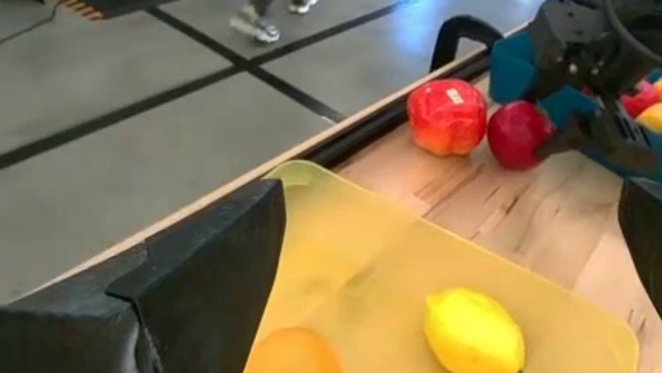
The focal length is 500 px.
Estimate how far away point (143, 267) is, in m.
0.067
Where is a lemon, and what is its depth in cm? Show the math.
Position in the image: (474, 338)
Opposite edges: (427, 336), (522, 336)
Span in the image = 522 - 427 = 95 px
True span ~ 5.8 cm
Depth = focal length * true span / span in the image = 500 * 5.8 / 95 = 30.5 cm
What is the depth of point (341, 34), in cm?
260.7
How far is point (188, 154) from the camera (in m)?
1.666
